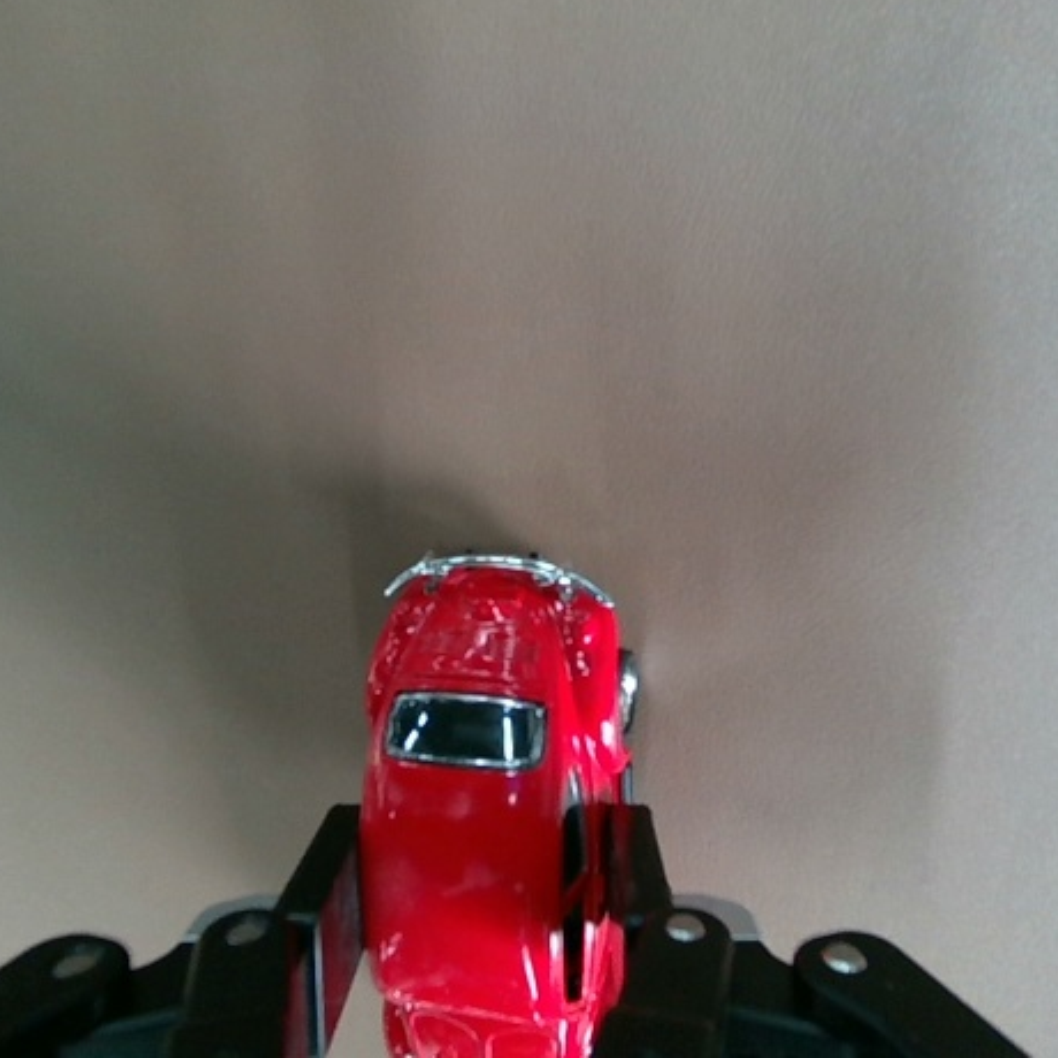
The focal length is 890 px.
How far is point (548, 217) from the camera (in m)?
0.147
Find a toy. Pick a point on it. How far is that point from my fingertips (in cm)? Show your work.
Where the fingertips would meet: pixel (487, 853), depth ≈ 16.4 cm
Toy: pixel (502, 679), depth ≈ 13.1 cm
Ahead = object depth − fingertip depth = 13.1 − 16.4 = -3.3 cm
Right of the fingertips ≈ 0.4 cm
Down from the fingertips ≈ -3.8 cm
Straight-line distance = √(ahead² + right² + down²) = √((-3.3)² + 0.4² + (-3.8)²) = 5.0 cm
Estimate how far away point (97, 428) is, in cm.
18.1
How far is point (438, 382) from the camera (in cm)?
16.0
